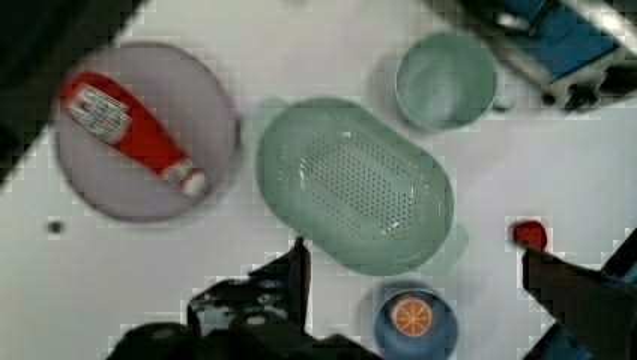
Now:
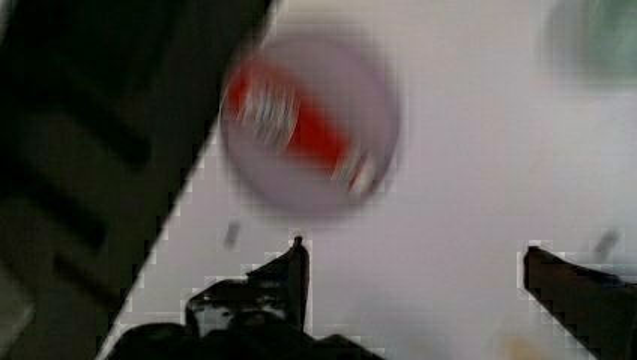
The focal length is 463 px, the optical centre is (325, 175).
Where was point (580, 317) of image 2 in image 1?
on the gripper
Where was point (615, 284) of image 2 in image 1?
on the gripper
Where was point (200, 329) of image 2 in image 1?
on the gripper
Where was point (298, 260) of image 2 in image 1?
on the gripper
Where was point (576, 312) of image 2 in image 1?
on the gripper
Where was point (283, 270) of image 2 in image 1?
on the gripper
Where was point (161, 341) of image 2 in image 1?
on the gripper
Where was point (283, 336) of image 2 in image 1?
on the gripper
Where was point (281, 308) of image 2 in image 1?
on the gripper
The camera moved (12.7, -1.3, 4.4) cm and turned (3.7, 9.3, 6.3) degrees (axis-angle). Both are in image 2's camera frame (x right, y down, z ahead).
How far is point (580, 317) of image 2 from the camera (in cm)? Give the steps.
Match in image 1: it moves with the camera, so can't triangulate
Estimated depth ≈ 13.8 cm
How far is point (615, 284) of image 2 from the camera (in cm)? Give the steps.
Match in image 1: it moves with the camera, so can't triangulate
Estimated depth ≈ 12.7 cm
